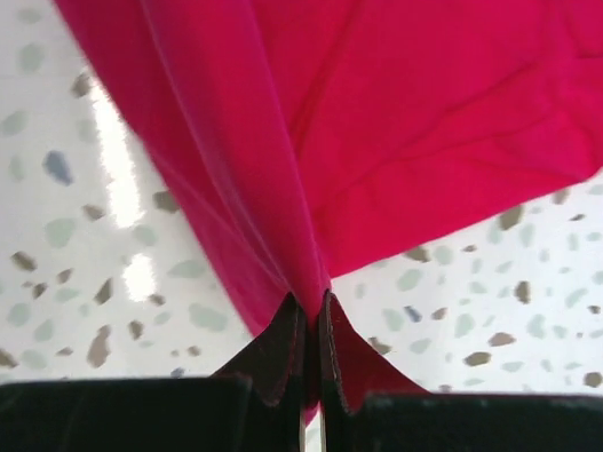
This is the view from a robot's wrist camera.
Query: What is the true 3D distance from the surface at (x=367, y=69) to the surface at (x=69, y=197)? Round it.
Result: About 19 cm.
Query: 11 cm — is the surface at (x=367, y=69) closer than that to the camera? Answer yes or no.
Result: No.
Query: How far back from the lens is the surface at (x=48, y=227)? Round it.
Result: About 26 cm.
